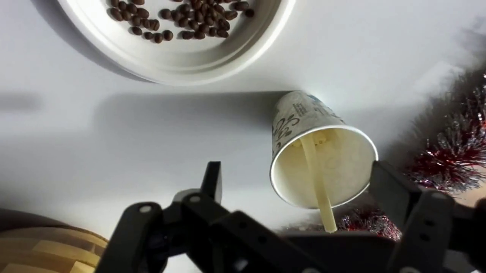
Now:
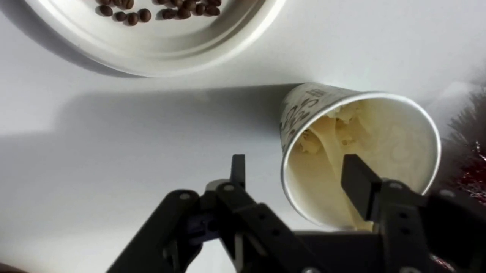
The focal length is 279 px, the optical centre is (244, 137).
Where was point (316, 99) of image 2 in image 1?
[298, 118]
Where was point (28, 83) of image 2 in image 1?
[72, 85]
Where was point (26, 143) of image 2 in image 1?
[70, 131]
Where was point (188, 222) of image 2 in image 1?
on the gripper
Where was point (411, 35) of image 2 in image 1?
[381, 56]
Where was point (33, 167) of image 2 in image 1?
[74, 148]
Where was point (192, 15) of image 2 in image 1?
[206, 36]
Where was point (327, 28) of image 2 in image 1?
[314, 49]
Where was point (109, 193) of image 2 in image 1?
[135, 170]
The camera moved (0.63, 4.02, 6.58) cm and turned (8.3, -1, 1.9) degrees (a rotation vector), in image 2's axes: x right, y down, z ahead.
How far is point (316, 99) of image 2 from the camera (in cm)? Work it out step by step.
In image 1: (298, 118)
Lens distortion: small
With the camera's turn undone = (298, 118) rotated by (-8.3, 1, -1.9) degrees = (303, 157)
Disparity in y = 157 - 99 = 58 px
Pixels from centre = 157 - 137 = 20 px
Depth = (focal length * move down - pixels from centre * move ahead) / disparity = (279 * 4.02 - 20 * 6.58) / 58 = (1121.58 - 131.6) / 58 = 989.98 / 58 = 17.1 cm
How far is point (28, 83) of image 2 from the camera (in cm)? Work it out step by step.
In image 1: (72, 85)
Lens distortion: small
With the camera's turn undone = (72, 85) rotated by (-8.3, 1, -1.9) degrees = (80, 132)
Disparity in x = 80 - 28 = 52 px
Pixels from centre = 80 - 244 = -164 px
Depth = (focal length * move right - pixels from centre * move ahead) / disparity = (279 * 0.63 - (-164) * 6.58) / 52 = (175.77 - (-1079.12)) / 52 = 1254.89 / 52 = 24.1 cm
